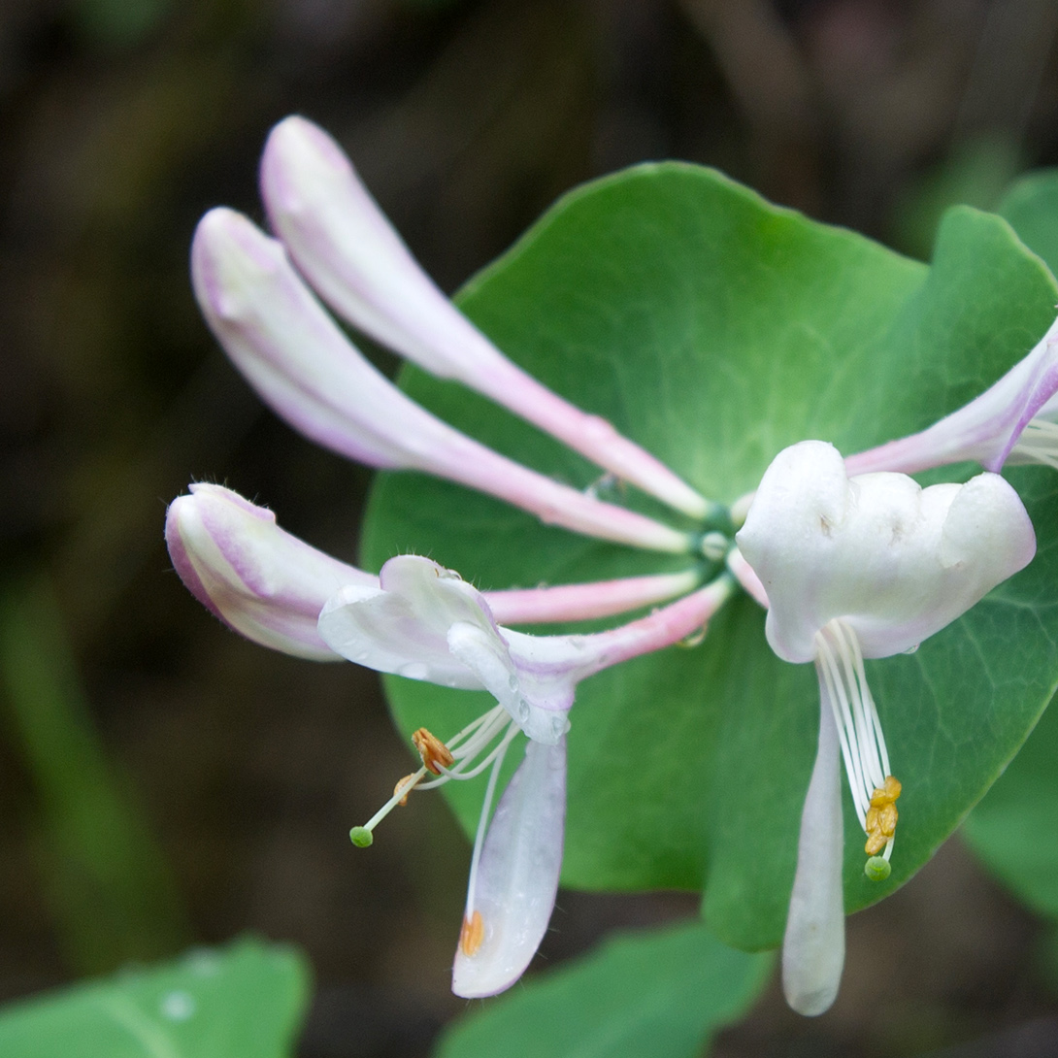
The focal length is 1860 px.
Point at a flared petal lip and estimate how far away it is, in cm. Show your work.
Position in the image: (515, 875)
Edge pixels: (482, 997), (559, 742)
Span in pixels = √((559 - 482)² + (997 - 742)²) = 266 px
Actual span ≈ 1.6 cm
Depth = focal length · actual span / span in pixels = 1860 · 1.6 / 266 = 11.2 cm
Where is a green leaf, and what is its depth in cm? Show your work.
Position in the image: (716, 409)
Edge pixels: (716, 176), (776, 942)
Span in pixels = √((776 - 716)² + (942 - 176)²) = 768 px
Actual span ≈ 5.4 cm
Depth = focal length · actual span / span in pixels = 1860 · 5.4 / 768 = 13.1 cm
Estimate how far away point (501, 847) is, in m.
0.109
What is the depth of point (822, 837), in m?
0.105
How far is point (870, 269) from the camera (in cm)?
12.7
